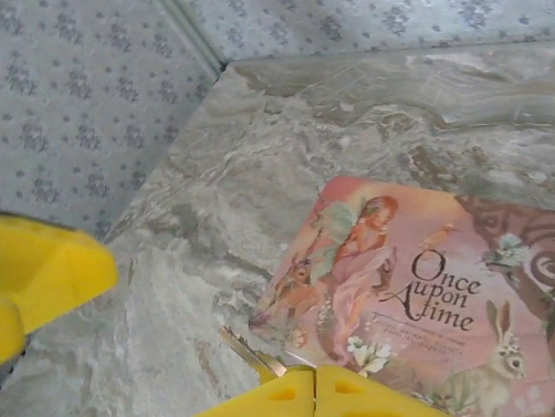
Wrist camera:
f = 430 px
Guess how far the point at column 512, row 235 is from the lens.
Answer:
around 309 mm
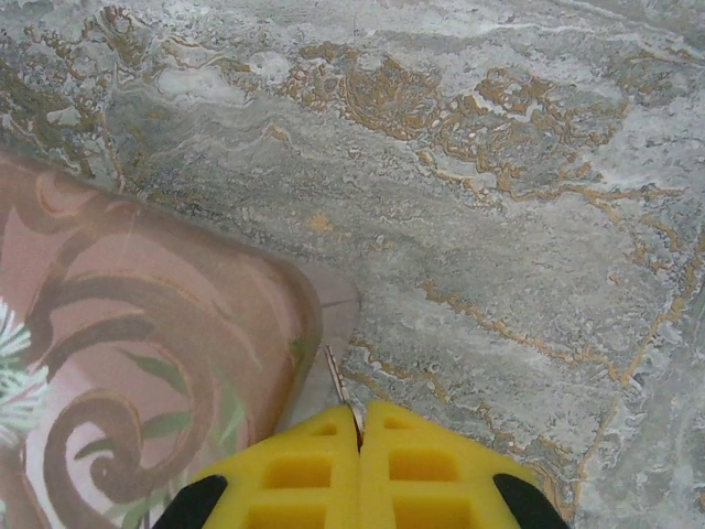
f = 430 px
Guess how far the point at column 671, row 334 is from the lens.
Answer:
around 141 mm
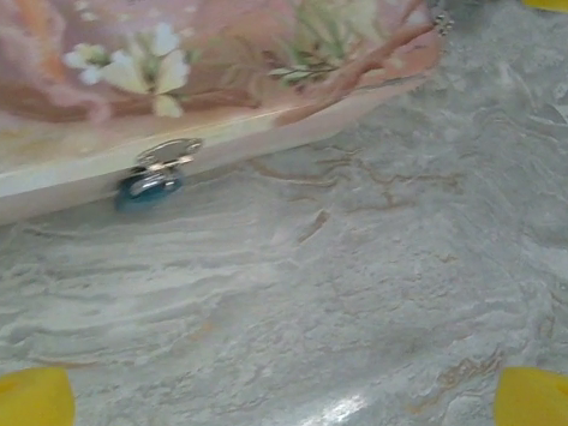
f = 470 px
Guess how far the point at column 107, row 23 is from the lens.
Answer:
around 145 mm
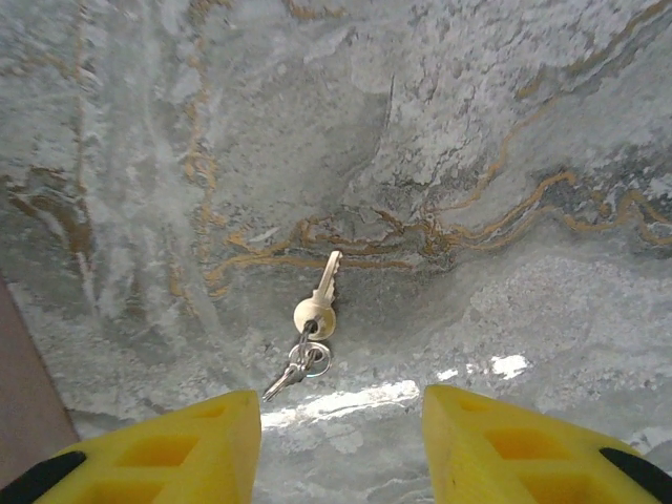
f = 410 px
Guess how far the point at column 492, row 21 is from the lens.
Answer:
around 109 mm
